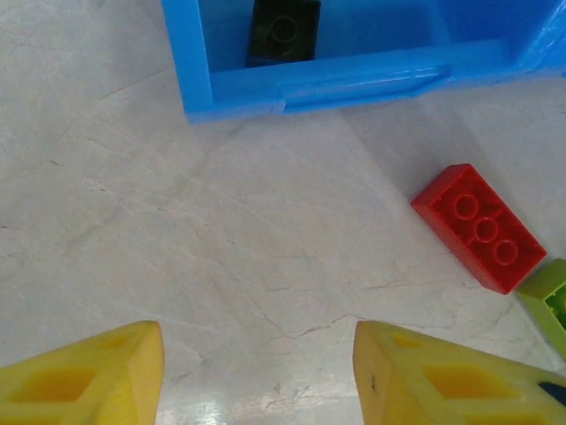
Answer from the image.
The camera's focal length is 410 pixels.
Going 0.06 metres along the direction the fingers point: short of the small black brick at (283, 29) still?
Yes
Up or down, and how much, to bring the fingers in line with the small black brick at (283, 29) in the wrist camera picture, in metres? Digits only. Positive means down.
-0.05
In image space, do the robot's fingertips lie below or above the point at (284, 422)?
Above
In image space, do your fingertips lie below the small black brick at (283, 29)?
Yes
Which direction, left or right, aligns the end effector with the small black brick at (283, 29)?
right
